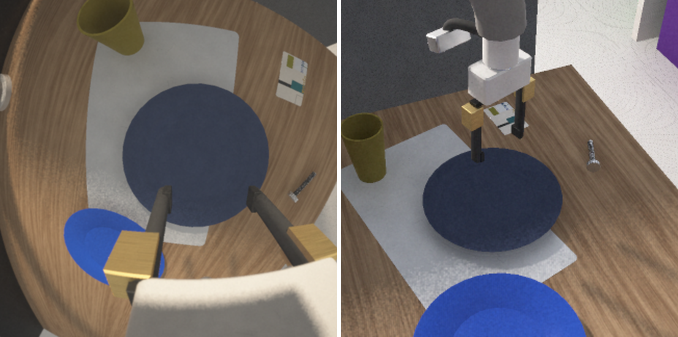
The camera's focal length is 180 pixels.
In the real scene, the card near (x=292, y=79) and the point at (x=262, y=63) are separated by 6 centimeters, point to point.
The straight-line distance between the point at (x=188, y=40) and the point at (x=328, y=107) is 28 centimeters.
Looking at the cup near (x=108, y=16) and the card near (x=292, y=79), the one further back is the card.
From the viewpoint of this photo, the bolt near (x=301, y=187) is 26 centimeters away.
